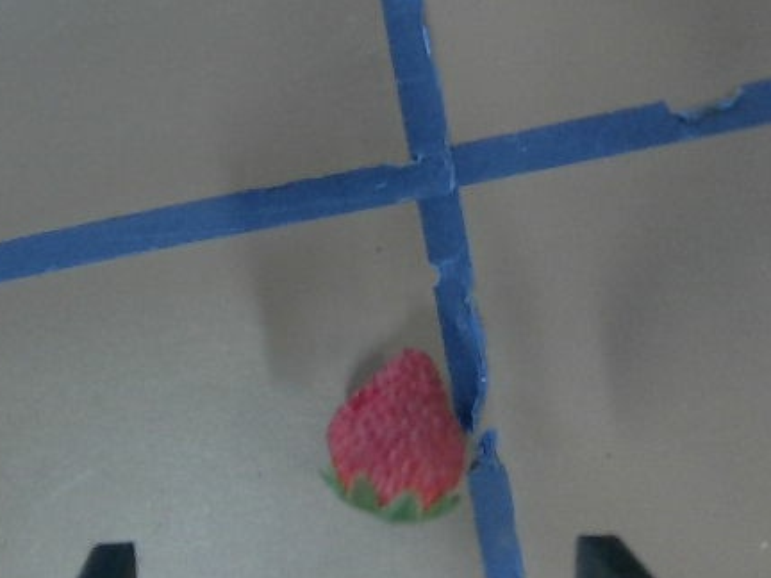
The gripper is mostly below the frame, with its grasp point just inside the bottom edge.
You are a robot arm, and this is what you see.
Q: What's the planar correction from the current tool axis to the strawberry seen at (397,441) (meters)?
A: right by 0.012 metres and up by 0.015 metres
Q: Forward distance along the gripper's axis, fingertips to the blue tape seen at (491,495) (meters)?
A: about 0.042 metres
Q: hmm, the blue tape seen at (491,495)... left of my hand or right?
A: right
